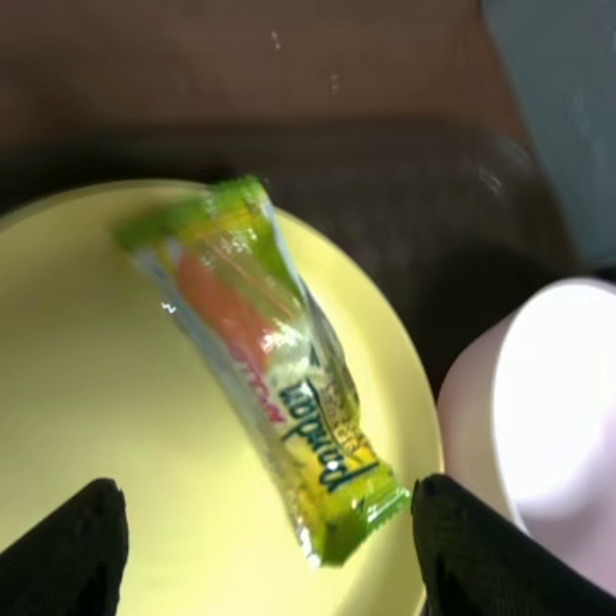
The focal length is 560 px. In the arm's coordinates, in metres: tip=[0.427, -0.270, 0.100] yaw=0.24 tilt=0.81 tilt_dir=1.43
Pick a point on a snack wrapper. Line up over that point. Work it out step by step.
Snack wrapper: pixel (204, 245)
Where the gripper would land: (152, 486)
Offset right in the picture ≈ 0.008 m
Offset up in the picture ≈ 0.078 m
Picture right, in the arm's axes = (cos(yaw), sin(yaw)) = (cos(0.24), sin(0.24)) = (0.971, 0.238)
Picture up, in the arm's axes = (-sin(yaw), cos(yaw)) = (-0.238, 0.971)
Move = offset right · picture right + offset up · picture up = 0.008 · (0.971, 0.238) + 0.078 · (-0.238, 0.971) = (-0.011, 0.078) m
Target = tip + move = (0.427, -0.270) + (-0.011, 0.078) = (0.416, -0.192) m
Distance to move = √((-0.011)² + 0.078²) = 0.079 m
Lined up before the move (within 0.02 m)? 0.079 ≥ 0.02, so no
